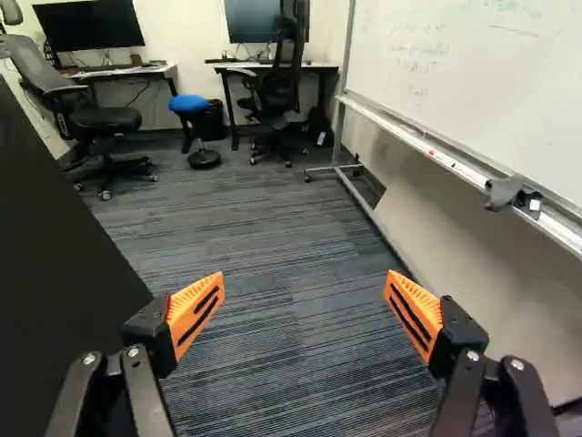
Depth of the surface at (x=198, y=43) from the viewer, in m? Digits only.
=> 2.213
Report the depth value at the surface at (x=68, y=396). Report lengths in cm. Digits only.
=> 8.0
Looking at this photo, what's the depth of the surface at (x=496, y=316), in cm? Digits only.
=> 79.9
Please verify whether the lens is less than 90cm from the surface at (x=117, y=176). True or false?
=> false
